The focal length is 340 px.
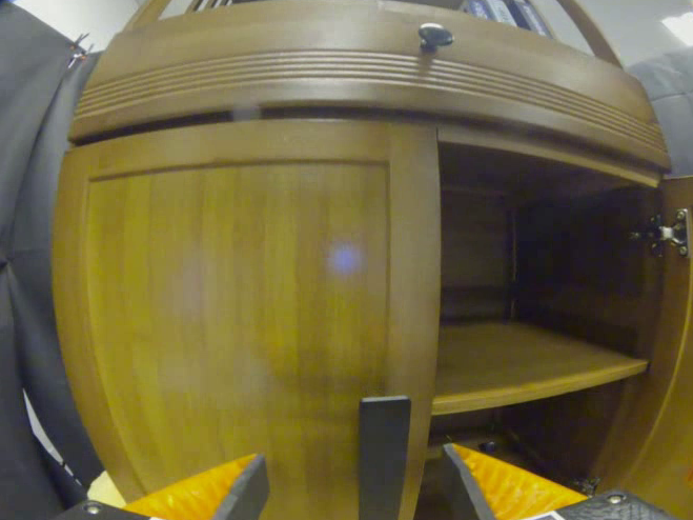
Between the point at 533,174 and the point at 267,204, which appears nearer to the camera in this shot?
the point at 267,204

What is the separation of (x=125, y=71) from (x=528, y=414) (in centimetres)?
82.5

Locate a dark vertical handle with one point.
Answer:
(382,463)

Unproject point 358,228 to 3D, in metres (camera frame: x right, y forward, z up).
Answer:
(0.007, 0.217, 0.023)

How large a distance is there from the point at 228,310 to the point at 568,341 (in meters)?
0.45

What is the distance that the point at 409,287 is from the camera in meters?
0.22

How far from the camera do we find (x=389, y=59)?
0.23 meters

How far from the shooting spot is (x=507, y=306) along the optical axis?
2.084ft

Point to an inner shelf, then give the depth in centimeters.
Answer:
(518, 362), 32.9 centimeters

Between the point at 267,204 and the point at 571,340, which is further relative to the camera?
the point at 571,340

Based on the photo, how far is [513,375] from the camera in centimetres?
29.0

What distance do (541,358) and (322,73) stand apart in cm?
40.0

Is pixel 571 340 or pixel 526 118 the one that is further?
pixel 571 340

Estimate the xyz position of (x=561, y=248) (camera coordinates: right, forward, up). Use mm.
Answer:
(349, 470, 28)

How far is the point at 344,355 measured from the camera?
0.701 feet

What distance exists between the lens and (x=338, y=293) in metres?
0.21

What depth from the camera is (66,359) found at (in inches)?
7.66

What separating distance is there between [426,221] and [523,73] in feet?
0.66

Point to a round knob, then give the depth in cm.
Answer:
(434, 37), 20.5 cm

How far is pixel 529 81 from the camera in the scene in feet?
0.77
